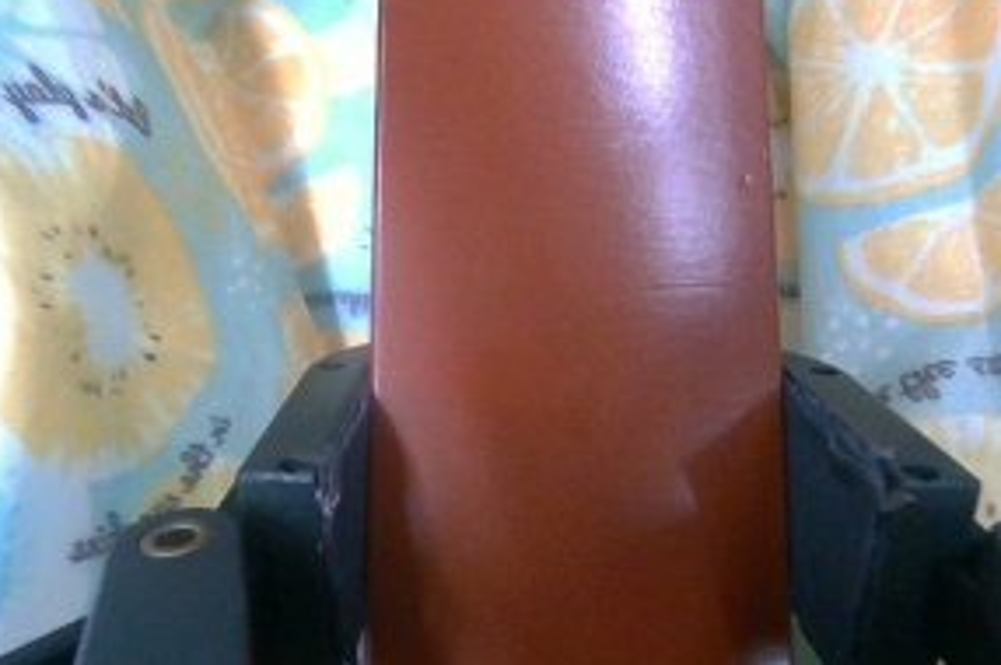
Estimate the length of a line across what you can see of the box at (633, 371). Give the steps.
Real span ≈ 4.5 cm
Edge pixels: (376, 371), (778, 371)
Span in the image = 778 - 376 = 402 px
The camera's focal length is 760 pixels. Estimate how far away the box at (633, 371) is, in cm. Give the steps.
Distance = focal length · real span / span in the image = 760 · 4.5 / 402 = 8.5 cm
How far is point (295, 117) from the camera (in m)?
0.169
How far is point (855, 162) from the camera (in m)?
0.127
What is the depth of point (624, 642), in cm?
8.0
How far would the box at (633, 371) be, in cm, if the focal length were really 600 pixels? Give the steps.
Distance = focal length · real span / span in the image = 600 · 4.5 / 402 = 6.7 cm
